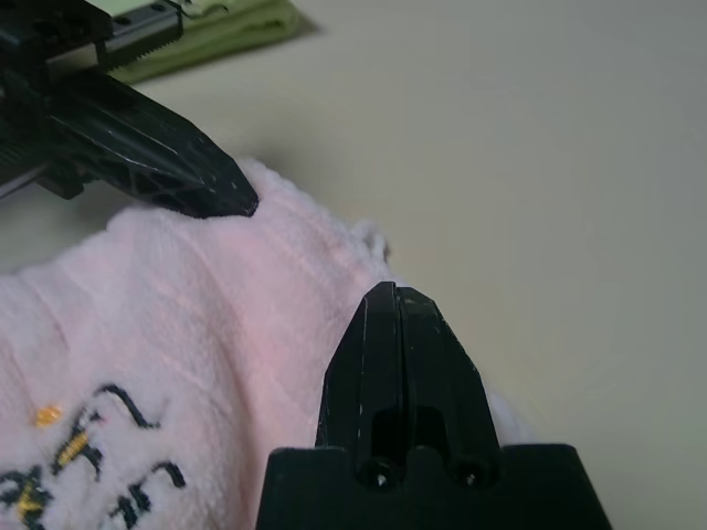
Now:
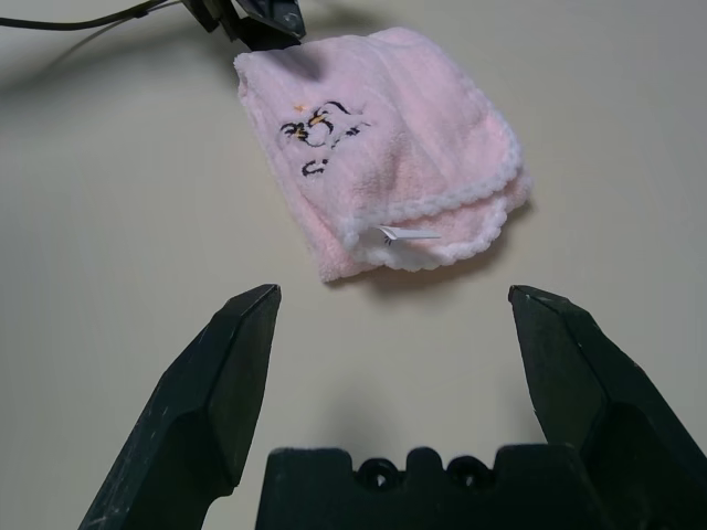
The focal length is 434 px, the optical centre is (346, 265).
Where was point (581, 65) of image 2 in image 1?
[585, 180]
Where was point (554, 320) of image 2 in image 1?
on the gripper
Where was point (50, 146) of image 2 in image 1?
out of view
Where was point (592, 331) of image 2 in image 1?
on the gripper
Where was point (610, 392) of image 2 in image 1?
on the gripper
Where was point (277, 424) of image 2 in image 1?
out of view
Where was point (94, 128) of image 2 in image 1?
out of view
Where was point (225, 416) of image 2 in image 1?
on the gripper
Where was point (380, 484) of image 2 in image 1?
on the gripper
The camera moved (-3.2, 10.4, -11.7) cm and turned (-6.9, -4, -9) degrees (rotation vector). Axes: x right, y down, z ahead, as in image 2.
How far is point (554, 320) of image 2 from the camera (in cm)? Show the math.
In image 1: it moves with the camera, so can't triangulate
Estimated depth ≈ 9.8 cm
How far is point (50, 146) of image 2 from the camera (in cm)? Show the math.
In image 1: out of view, so can't triangulate
Estimated depth ≈ 26.1 cm
